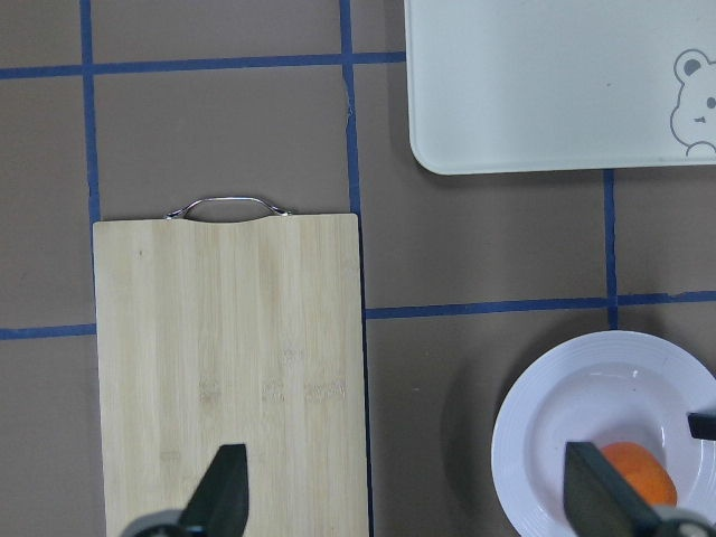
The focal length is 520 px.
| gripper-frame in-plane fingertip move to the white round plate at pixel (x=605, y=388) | Right by 8.4 inches and down by 3.5 inches |
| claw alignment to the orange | Right by 8.6 inches and down by 5.4 inches |
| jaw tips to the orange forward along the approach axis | 10.7 inches |
